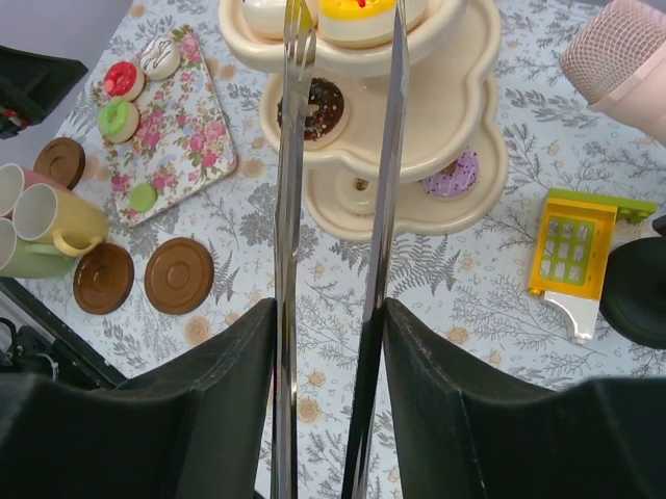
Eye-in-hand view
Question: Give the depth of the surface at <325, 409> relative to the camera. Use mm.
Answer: 480 mm

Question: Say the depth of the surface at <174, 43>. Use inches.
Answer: 25.4 in

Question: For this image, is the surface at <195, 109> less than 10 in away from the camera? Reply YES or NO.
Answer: NO

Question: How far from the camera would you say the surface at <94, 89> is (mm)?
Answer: 723 mm

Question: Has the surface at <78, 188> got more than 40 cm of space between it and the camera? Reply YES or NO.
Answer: YES

